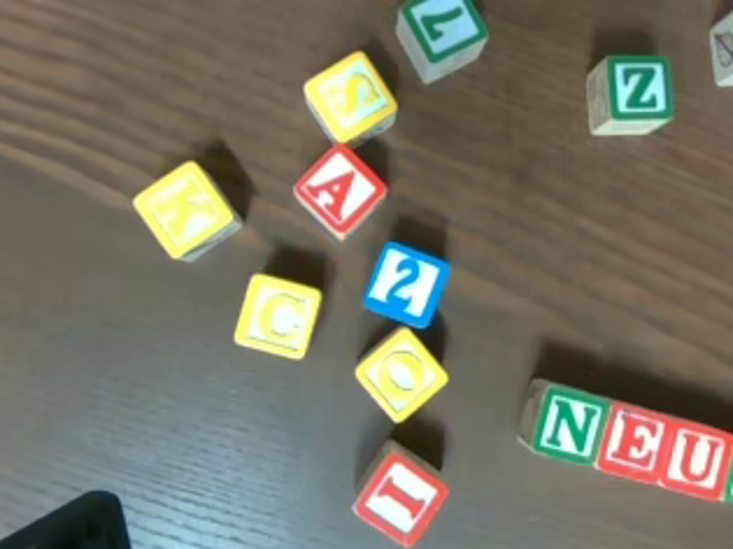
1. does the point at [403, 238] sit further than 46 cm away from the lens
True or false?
false
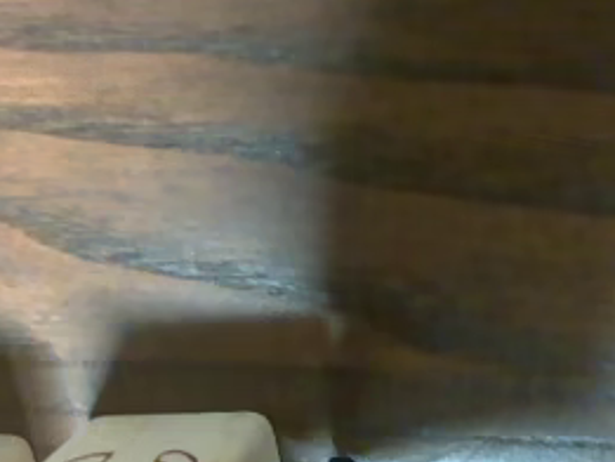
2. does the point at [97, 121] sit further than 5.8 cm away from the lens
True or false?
true
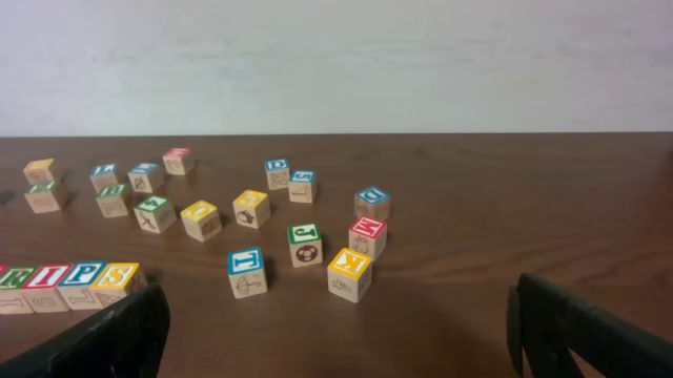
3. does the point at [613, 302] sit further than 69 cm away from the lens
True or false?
false
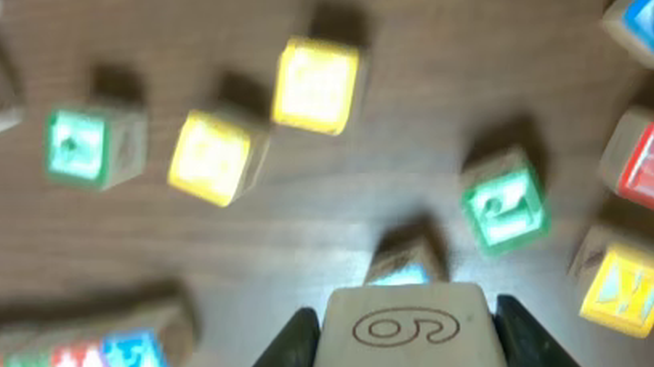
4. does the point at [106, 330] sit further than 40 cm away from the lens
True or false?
false
